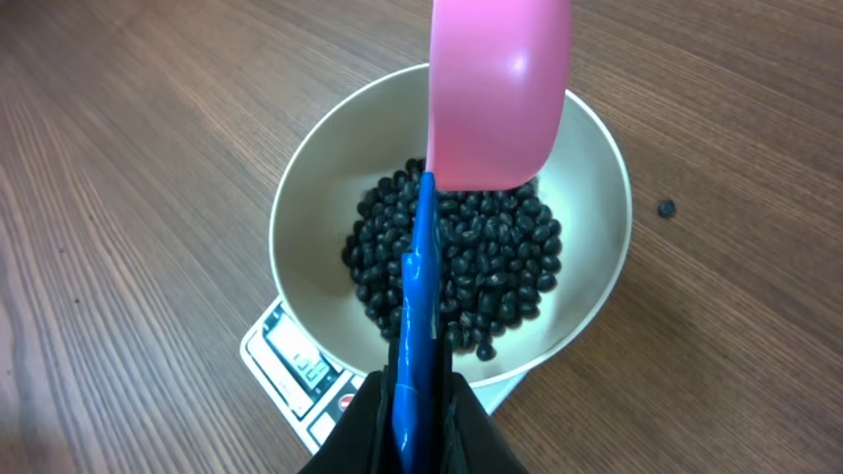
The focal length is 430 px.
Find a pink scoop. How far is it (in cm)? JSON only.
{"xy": [498, 38], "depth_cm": 11.0}
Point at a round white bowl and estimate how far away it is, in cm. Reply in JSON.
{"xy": [361, 142], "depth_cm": 25.3}
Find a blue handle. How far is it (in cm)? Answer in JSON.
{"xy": [419, 262], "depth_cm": 9.4}
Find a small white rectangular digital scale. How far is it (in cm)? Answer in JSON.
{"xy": [311, 387], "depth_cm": 26.6}
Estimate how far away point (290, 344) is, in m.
0.279
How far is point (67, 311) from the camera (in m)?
0.361
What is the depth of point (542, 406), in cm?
24.7
